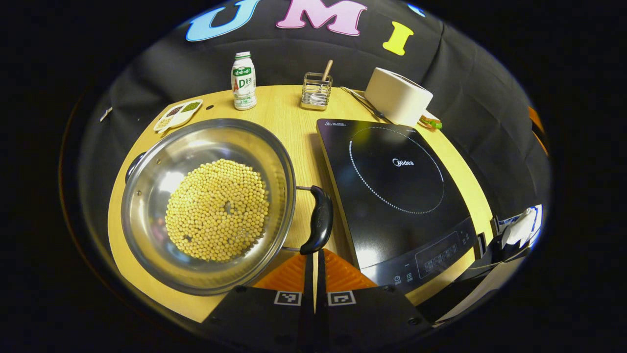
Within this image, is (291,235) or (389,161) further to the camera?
(389,161)

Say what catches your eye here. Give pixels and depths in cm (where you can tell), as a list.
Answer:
- induction cooktop (397,187): 20.6 cm
- white toaster (397,95): 33.0 cm
- divided dish (177,113)
- wooden table (289,110): 39.2 cm
- wire holder (316,90)
- small bottle (243,81): 29.2 cm

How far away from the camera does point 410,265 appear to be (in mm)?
139

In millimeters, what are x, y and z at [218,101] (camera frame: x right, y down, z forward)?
(-327, -301, 402)

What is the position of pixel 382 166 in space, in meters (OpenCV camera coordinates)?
(0.107, -0.022, 0.227)

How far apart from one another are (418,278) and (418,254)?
0.041 metres

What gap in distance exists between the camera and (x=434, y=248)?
0.152 metres

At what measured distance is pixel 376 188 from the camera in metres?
0.202

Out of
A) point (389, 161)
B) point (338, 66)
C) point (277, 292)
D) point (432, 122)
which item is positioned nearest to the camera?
point (277, 292)

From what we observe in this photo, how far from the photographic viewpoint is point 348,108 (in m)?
0.436

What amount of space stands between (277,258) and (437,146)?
1.715ft

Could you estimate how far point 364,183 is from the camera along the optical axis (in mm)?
204

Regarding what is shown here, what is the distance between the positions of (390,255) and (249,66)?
50.0 centimetres

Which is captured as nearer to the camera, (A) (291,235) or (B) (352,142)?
(A) (291,235)

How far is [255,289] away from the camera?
63 mm

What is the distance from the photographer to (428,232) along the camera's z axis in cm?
16.7

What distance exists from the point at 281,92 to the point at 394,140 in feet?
1.394

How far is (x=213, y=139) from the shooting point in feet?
0.740
